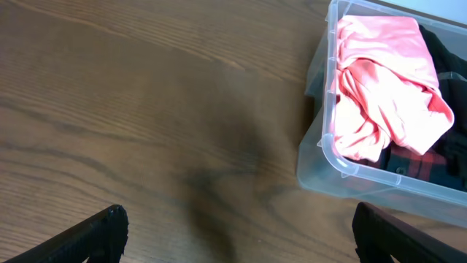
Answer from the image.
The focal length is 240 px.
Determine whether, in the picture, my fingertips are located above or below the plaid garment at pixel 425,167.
The fingertips appear below the plaid garment at pixel 425,167 in the picture.
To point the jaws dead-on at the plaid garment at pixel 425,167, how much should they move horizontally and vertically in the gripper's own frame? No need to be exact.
The gripper should go 21 cm to the right and 7 cm down.
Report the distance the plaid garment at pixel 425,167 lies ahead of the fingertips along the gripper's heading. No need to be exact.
Around 14 cm to go.
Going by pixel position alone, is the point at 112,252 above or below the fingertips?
In the photo, the point at 112,252 is below the fingertips.
